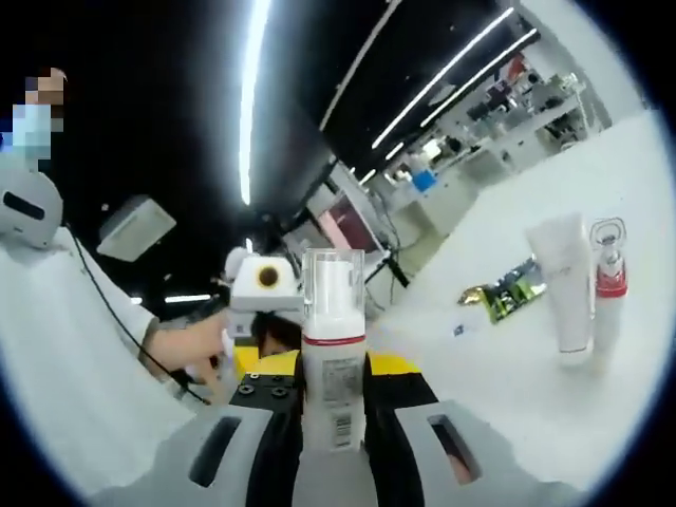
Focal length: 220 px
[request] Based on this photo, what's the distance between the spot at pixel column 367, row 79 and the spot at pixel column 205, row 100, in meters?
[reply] around 2.60 m
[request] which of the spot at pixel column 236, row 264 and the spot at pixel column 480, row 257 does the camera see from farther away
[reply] the spot at pixel column 480, row 257
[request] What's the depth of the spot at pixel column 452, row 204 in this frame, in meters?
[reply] around 2.46 m
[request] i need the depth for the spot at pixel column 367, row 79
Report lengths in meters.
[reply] around 2.80 m
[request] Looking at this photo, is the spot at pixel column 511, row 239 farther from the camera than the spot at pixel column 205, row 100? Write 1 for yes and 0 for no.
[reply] 0
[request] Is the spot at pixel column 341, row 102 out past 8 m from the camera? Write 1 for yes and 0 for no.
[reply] 0
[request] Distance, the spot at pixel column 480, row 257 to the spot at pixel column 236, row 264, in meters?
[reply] around 0.58 m
